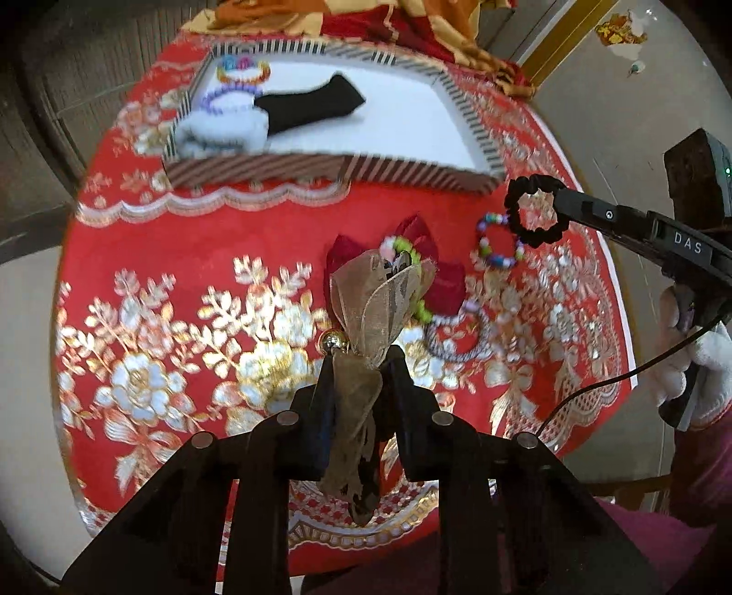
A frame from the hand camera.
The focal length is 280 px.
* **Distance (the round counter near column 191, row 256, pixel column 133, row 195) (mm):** 95
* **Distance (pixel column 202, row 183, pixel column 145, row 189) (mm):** 60
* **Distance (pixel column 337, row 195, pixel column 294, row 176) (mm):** 41
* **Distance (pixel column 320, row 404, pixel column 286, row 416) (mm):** 12
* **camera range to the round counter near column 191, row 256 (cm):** 18
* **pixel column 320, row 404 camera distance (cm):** 9
